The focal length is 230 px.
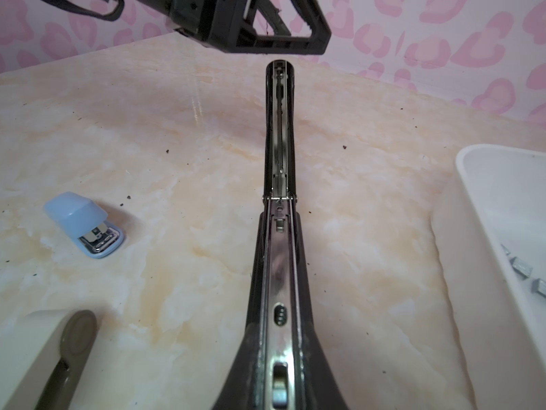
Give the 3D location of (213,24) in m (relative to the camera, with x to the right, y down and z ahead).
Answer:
(-0.032, -0.091, 0.124)

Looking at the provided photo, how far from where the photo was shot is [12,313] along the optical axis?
15.7 centimetres

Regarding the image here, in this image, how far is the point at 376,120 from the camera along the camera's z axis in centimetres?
35.3

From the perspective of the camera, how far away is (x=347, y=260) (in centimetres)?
19.0

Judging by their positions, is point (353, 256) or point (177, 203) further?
point (177, 203)

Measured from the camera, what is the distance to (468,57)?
1.305 ft

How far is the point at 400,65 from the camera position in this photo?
0.457 meters

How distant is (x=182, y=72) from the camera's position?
43.6 cm

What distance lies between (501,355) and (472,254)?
0.174 feet

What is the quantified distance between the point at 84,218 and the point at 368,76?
55.0cm

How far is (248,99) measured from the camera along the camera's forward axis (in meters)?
0.375

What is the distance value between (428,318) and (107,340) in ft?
0.718

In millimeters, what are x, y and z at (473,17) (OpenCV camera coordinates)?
(330, -289, 370)

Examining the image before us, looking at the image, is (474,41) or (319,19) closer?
(319,19)

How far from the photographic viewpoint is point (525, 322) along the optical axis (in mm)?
100

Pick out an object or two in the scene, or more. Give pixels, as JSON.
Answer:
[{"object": "opened stapler", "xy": [280, 255]}]

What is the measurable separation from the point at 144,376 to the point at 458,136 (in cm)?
44.6

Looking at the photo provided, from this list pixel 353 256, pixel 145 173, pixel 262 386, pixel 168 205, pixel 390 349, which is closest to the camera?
pixel 262 386
